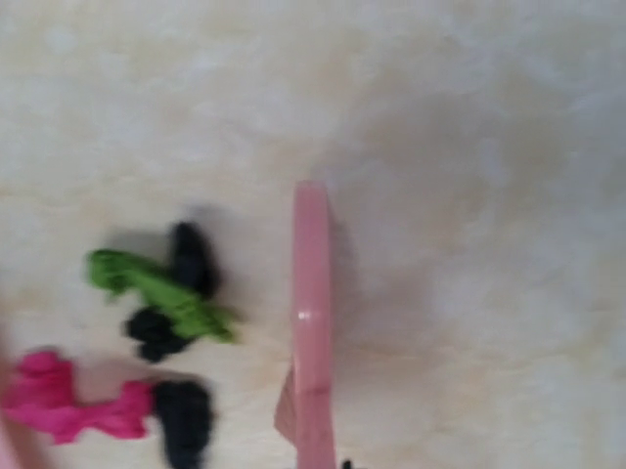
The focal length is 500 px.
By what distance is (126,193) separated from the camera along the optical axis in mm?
236

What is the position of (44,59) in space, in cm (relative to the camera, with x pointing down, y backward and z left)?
(-9.1, -23.2, 13.6)

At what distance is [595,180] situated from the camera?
24.0 cm

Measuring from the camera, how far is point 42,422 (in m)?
0.228

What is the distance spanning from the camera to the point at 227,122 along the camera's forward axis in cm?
23.5

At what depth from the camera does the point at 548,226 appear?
0.240 m

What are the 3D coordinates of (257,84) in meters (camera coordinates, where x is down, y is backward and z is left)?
(-0.073, -0.235, 0.024)

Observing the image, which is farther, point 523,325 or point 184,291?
point 523,325

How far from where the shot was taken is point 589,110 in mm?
238

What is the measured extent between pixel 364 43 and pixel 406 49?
2.1 centimetres

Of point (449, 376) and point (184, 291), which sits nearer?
point (184, 291)

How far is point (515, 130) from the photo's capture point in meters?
0.238

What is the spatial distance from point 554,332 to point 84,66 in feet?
0.913

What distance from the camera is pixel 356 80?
0.772 feet

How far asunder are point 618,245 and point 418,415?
0.140 metres

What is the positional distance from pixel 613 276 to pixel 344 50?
185 millimetres

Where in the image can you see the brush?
[313, 322]
